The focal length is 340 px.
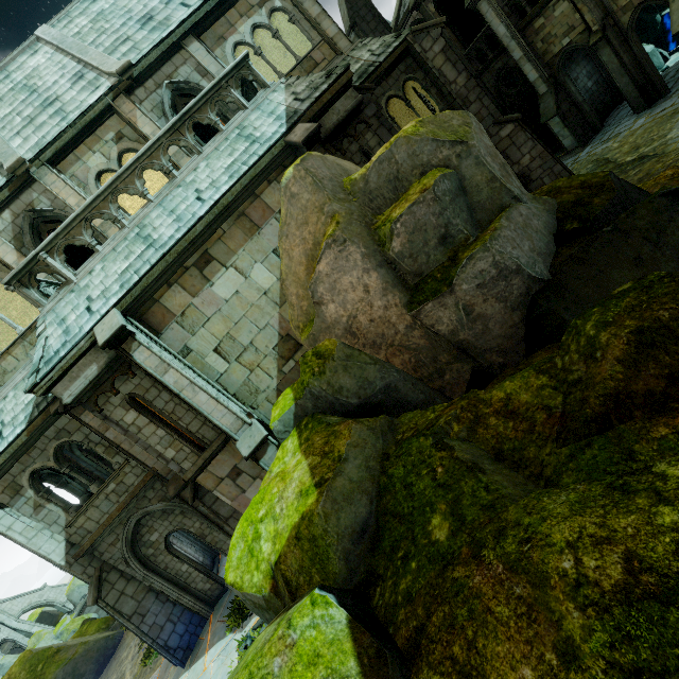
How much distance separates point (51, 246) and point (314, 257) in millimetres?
7323

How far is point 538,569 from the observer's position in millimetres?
1862

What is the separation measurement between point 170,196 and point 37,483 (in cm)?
963

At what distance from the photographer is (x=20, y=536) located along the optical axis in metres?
10.0

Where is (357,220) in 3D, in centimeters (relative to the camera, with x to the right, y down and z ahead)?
(36, -249, 708)

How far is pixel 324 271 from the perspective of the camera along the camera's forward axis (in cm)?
696

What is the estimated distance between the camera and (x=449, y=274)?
241 inches

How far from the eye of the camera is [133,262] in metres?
8.84

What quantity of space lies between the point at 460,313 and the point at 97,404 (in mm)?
9065

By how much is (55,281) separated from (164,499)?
7805 millimetres

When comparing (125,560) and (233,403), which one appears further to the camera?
(125,560)

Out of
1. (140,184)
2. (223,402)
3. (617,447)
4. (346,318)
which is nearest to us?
(617,447)

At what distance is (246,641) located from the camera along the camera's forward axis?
9.41 metres

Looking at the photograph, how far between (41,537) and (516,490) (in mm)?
13735

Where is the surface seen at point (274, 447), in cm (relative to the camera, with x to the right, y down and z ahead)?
(-170, 280, 883)

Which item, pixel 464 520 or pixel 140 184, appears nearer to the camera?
pixel 464 520

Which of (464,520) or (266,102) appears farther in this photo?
(266,102)

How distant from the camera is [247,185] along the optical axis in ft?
29.8

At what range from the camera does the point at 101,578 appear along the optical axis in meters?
10.6

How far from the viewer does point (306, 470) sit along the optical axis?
14.4 ft

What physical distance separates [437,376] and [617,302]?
163 inches

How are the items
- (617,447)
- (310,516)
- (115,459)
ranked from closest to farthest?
(617,447) → (310,516) → (115,459)

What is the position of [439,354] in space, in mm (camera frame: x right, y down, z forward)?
(2044, 314, 6922)
